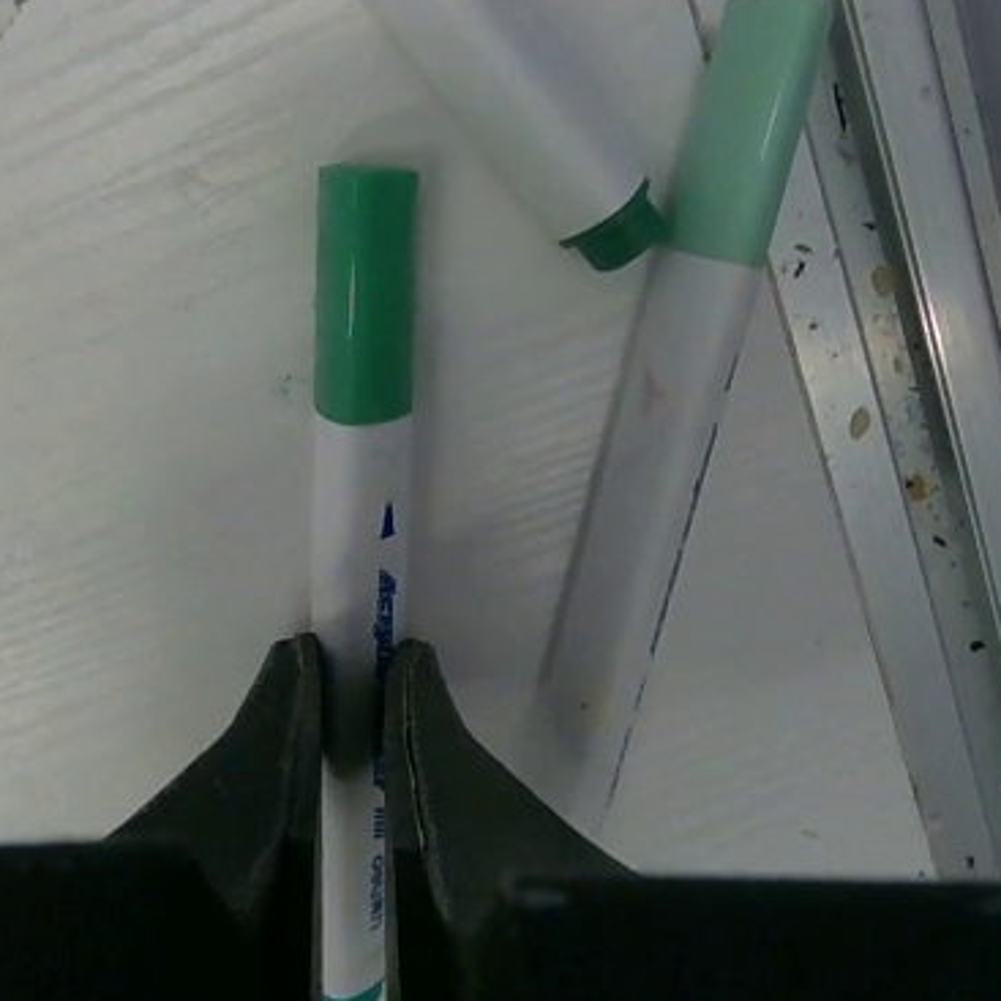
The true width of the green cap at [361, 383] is 1 centimetre.
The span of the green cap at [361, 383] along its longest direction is 3 centimetres.
